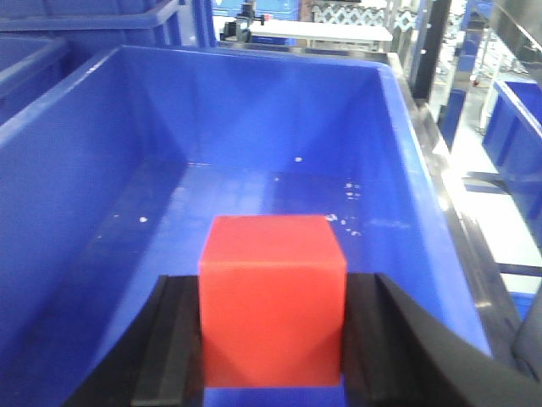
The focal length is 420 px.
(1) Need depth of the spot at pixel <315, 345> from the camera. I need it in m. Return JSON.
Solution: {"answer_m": 0.105}
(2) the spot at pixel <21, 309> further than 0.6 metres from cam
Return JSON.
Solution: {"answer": false}
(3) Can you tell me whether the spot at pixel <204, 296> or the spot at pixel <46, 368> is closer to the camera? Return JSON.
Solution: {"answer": "spot at pixel <204, 296>"}
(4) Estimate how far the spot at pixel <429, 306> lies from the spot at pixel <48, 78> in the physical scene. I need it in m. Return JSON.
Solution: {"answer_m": 0.502}
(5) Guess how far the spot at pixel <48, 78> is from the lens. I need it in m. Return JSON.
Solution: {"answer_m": 0.521}
